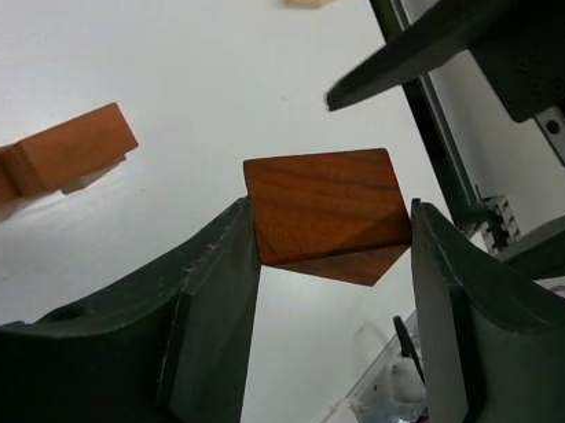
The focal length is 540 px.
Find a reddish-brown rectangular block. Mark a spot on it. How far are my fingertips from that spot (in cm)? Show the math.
Where the fingertips would meet: pixel (335, 210), depth ~ 14.9 cm
Reddish-brown rectangular block: pixel (87, 143), depth ~ 29.4 cm
Ahead = object depth - fingertip depth = 29.4 - 14.9 = 14.5 cm
Right of the fingertips ~ -14.3 cm
Down from the fingertips ~ -1.8 cm
Straight-line distance = sqrt(ahead**2 + right**2 + down**2) = sqrt(14.5**2 + (-14.3)**2 + (-1.8)**2) = 20.4 cm
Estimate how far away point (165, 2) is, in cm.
50.1
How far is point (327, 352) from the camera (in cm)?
56.3
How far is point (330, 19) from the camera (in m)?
0.702
